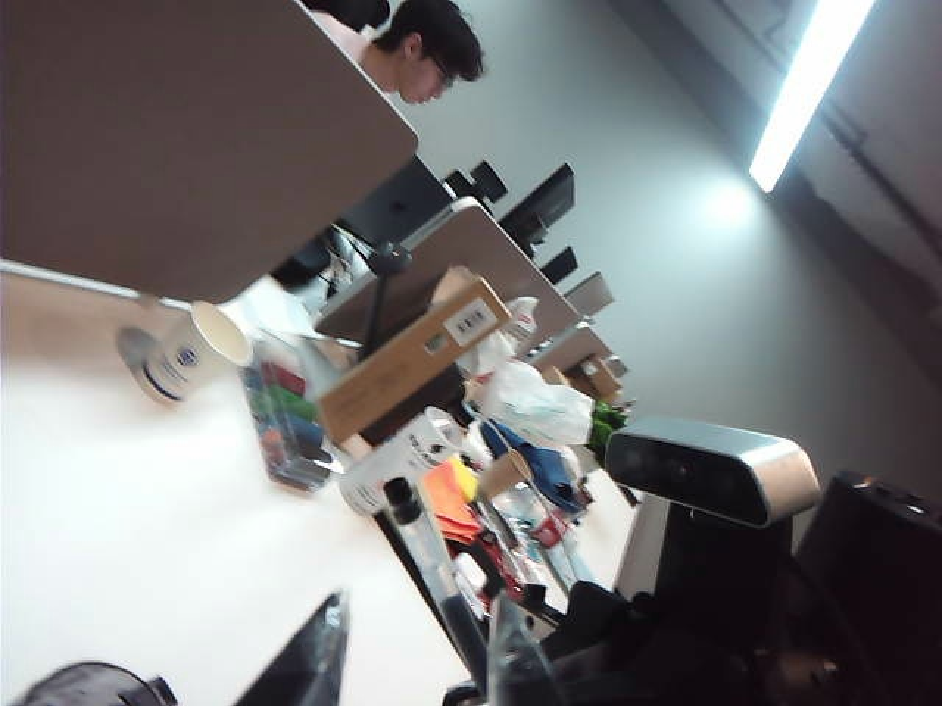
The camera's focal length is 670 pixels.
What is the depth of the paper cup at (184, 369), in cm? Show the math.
Actual size ≈ 10.0 cm
Opposite edges: (156, 398), (232, 322)
Size in the image = √((232 − 156)² + (398 − 322)²) = 107 px
Depth = focal length × actual size ÷ size in the image = 670 × 10.0 ÷ 107 = 62.6 cm
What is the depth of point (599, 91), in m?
4.672
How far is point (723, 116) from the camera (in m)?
4.537
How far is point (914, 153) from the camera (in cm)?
337.8
